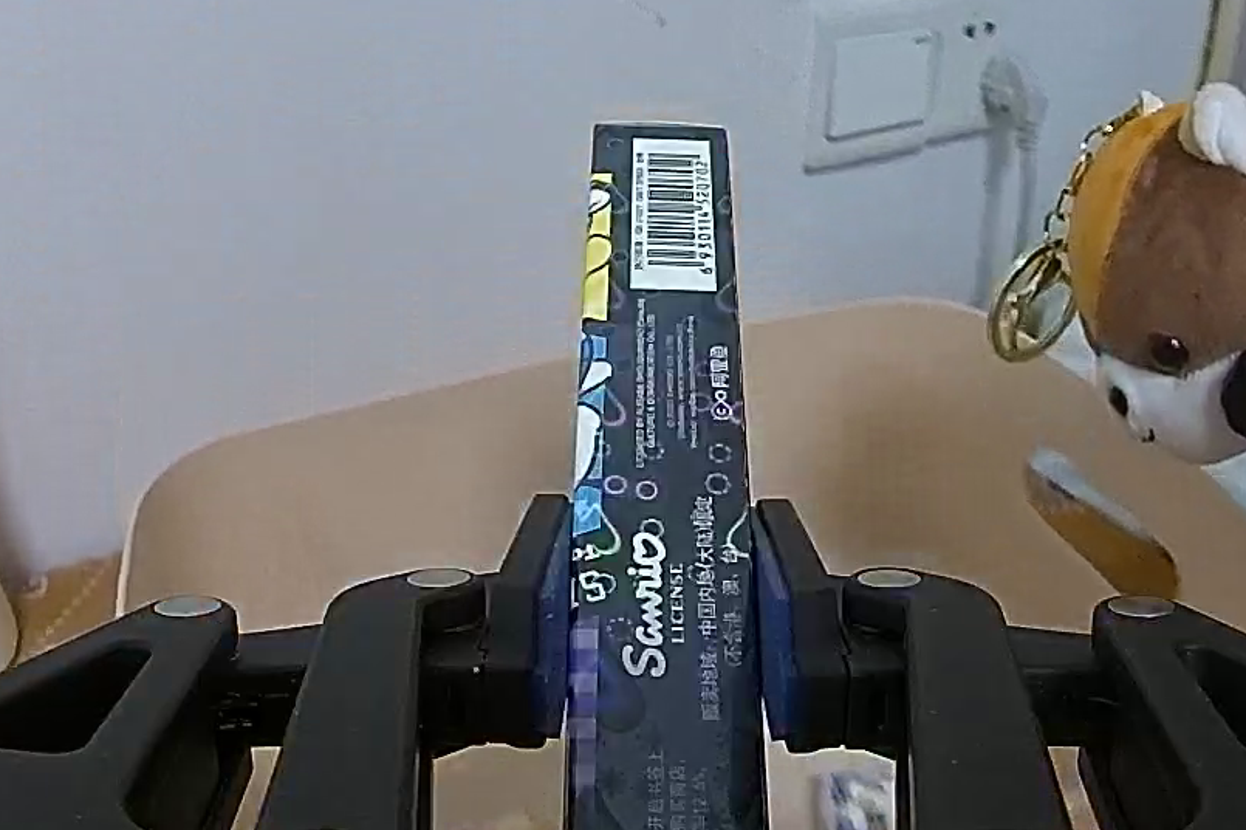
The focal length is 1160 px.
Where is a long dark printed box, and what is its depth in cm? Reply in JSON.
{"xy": [663, 714], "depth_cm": 10.9}
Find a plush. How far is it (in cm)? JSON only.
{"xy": [1212, 233], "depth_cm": 19.5}
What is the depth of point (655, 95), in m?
0.518
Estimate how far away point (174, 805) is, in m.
0.073
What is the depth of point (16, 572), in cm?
41.9
